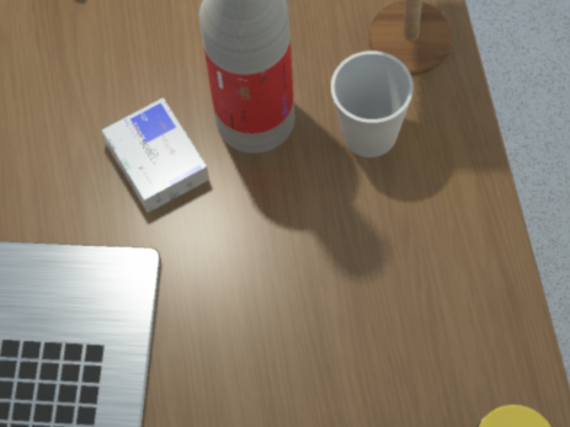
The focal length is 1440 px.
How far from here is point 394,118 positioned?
1283mm

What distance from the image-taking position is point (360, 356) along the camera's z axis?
50.50 inches

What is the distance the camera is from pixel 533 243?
2.104 metres

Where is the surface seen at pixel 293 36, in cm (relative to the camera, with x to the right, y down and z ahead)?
(0.9, -17.5, 142.1)

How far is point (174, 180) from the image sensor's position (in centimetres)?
132.8

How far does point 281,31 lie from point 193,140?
20.9 centimetres

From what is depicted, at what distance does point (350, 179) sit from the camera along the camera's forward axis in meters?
1.355

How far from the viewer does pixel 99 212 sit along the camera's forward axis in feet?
4.426

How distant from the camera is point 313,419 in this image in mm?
1260

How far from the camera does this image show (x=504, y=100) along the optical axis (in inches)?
86.68

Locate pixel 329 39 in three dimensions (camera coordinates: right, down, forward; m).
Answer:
(0.044, -0.171, 1.418)
